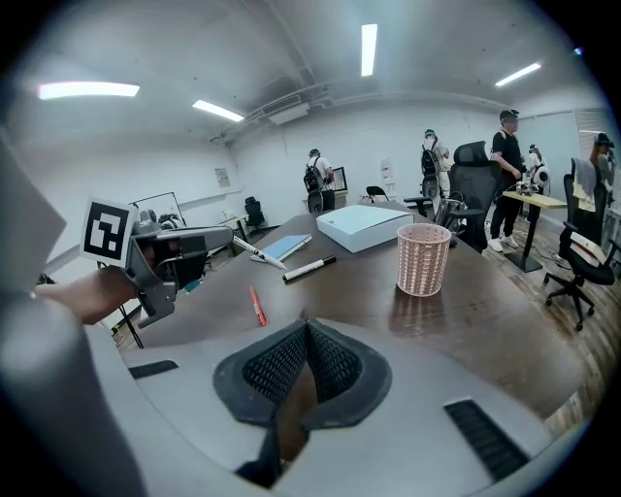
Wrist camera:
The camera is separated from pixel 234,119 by 266 centimeters.
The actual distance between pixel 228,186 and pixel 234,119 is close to 197 centimeters.
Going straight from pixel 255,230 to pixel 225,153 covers 271 centimeters.
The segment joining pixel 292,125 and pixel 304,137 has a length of 49 centimeters.
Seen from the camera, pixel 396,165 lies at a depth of 294 centimeters.
